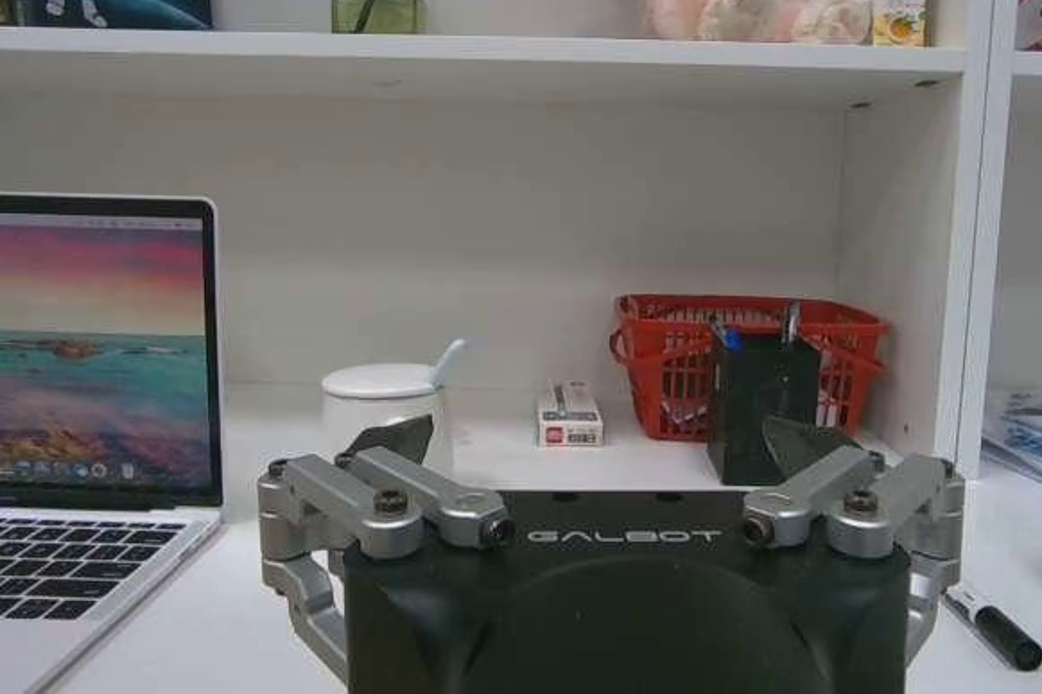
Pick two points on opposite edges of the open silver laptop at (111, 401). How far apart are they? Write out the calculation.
Actual size ≈ 24.5 cm
Opposite edges: (111, 198), (111, 626)
Apparent size = 626 - 198 = 428 px
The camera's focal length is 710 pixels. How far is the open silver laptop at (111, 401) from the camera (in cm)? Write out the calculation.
Depth = focal length · actual size / apparent size = 710 · 24.5 / 428 = 40.6 cm
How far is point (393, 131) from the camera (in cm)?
77.8
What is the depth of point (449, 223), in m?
0.787
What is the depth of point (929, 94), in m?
0.588
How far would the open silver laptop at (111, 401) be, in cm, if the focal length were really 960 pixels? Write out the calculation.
Depth = focal length · actual size / apparent size = 960 · 24.5 / 428 = 55.0 cm
